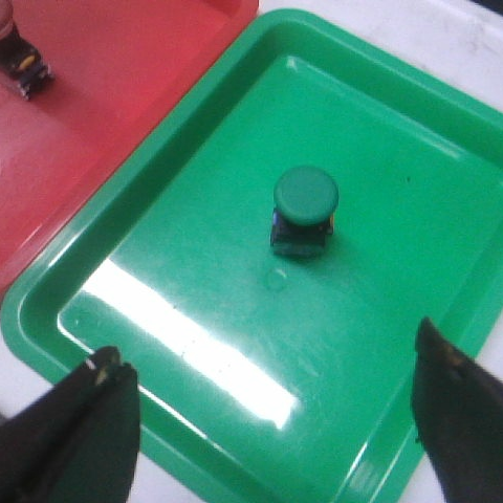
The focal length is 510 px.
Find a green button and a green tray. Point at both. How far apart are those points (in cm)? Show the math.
Green button: pixel (305, 191), depth ~ 29.4 cm
Green tray: pixel (272, 361), depth ~ 33.2 cm
Offset in the image plane ~ 10.7 cm
Depth offset = 33.2 - 29.4 = 3.8 cm
Distance = sqrt(offset in the image plane**2 + depth offset**2) = sqrt(10.7**2 + 3.8**2) = 11.4 cm
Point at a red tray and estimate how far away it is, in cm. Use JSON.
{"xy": [17, 162], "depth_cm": 37.8}
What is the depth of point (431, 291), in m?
0.352
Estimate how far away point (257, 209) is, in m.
0.371
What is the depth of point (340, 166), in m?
0.387
